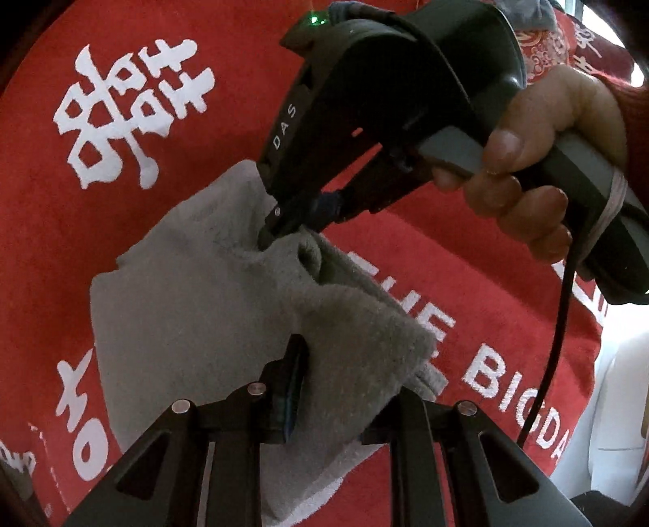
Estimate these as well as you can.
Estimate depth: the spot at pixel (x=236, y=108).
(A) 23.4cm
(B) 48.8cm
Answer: (A)
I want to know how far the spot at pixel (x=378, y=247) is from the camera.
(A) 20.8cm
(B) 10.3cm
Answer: (A)
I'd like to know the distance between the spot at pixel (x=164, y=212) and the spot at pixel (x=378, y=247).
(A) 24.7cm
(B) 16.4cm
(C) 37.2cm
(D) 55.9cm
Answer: (A)
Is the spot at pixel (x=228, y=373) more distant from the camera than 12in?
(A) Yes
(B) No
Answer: (B)
